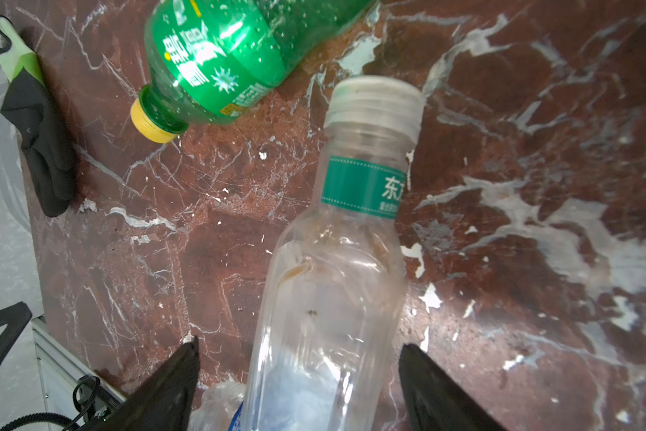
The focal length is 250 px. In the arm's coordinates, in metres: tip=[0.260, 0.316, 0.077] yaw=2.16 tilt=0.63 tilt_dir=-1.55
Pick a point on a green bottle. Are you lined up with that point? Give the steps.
Green bottle: at (225, 43)
Going straight down, the gripper lands at: (298, 349)
Error right in the picture: about -0.039 m
Error up in the picture: about 0.115 m
Picture right, in the arm's axes = (cos(yaw), sin(yaw)) = (cos(2.16), sin(2.16)) = (-0.556, 0.831)
Picture up, in the arm's axes = (-sin(yaw), cos(yaw)) = (-0.831, -0.556)
Move = error right * picture right + error up * picture up = -0.039 * (-0.556, 0.831) + 0.115 * (-0.831, -0.556) = (-0.074, -0.096) m
Goal = tip + move = (0.260, 0.316) + (-0.074, -0.096) = (0.186, 0.220) m
Distance to move = sqrt((-0.074)^2 + (-0.096)^2) = 0.121 m
Lined up (within 0.02 m)? 0.121 >= 0.02, so no
